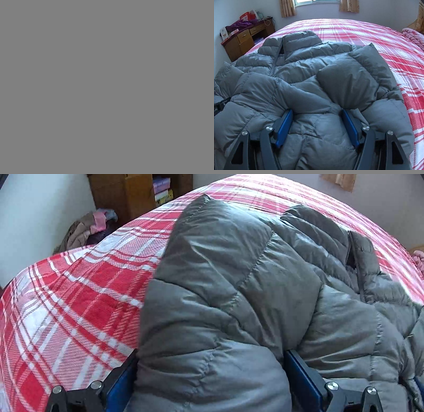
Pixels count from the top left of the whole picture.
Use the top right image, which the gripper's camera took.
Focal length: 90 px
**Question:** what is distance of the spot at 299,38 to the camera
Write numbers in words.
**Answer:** Twenty-two centimetres

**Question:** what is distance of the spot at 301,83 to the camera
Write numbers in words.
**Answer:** Thirteen centimetres

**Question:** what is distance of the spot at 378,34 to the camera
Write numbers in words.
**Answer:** Forty centimetres

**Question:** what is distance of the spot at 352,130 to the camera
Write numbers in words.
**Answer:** Seven centimetres

